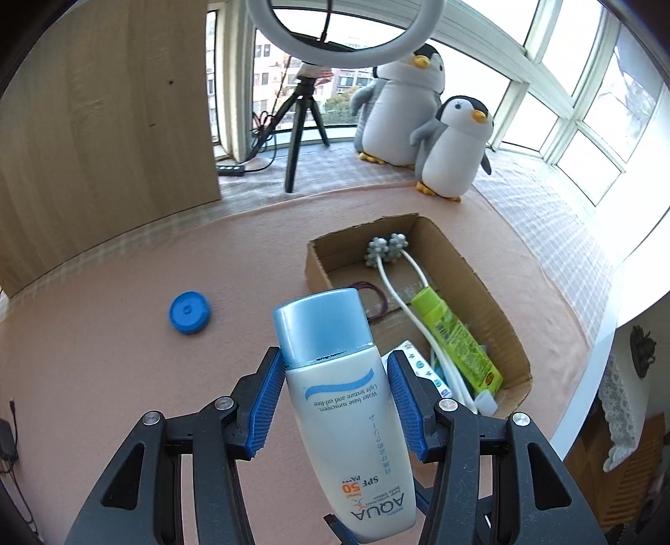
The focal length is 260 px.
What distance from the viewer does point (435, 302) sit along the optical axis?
244mm

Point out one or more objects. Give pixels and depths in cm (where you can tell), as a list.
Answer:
- tripod (297,125): 34.4 cm
- wooden board (105,126)
- green tube (454,336): 24.3 cm
- white sunscreen bottle (348,419): 9.4 cm
- blue round lid (189,312): 24.8 cm
- open cardboard box (482,285): 27.0 cm

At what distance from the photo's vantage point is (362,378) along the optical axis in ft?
0.33

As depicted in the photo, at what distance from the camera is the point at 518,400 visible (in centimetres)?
20.3

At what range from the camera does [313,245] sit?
25.3 centimetres

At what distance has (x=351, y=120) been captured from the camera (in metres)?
0.51

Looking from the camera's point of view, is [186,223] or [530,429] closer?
[530,429]

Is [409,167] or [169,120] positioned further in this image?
[409,167]

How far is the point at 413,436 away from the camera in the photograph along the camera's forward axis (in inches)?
2.85

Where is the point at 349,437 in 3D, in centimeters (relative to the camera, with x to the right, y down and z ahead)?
(0.5, 6.1, 9.2)

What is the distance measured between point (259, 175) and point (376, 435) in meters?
0.43

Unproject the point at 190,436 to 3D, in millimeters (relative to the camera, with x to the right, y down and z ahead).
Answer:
(-47, 49, 64)

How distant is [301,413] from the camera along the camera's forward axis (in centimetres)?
10.0

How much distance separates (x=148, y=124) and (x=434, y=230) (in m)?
0.41

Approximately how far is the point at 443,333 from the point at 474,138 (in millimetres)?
342

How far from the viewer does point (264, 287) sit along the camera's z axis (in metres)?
0.29

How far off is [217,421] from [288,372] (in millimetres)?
43

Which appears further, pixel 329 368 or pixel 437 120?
pixel 437 120
